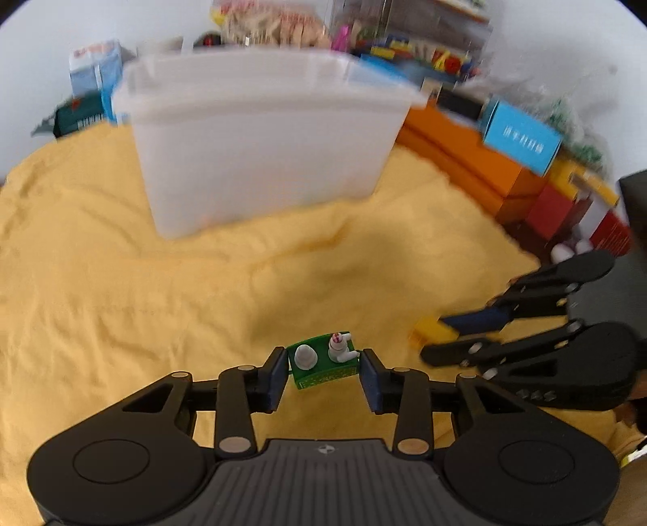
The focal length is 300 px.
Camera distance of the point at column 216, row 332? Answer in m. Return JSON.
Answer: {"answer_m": 0.188}
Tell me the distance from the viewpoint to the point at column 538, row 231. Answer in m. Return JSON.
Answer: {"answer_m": 0.401}
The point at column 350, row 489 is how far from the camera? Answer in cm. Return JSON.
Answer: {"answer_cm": 4.6}
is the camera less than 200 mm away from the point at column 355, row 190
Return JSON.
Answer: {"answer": false}
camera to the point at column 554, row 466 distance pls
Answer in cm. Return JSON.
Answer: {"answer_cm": 4.3}
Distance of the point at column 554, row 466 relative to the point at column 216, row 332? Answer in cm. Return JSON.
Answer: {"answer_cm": 19.0}
